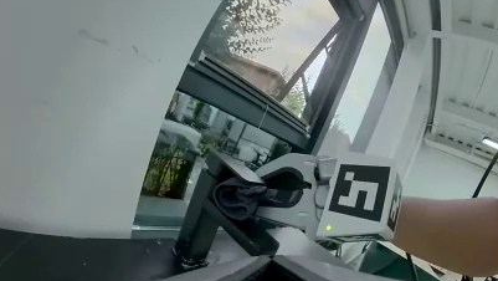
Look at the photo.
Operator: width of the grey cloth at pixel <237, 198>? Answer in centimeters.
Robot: 6.1 centimeters
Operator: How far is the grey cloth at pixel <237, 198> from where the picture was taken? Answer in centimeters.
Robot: 23.2 centimeters
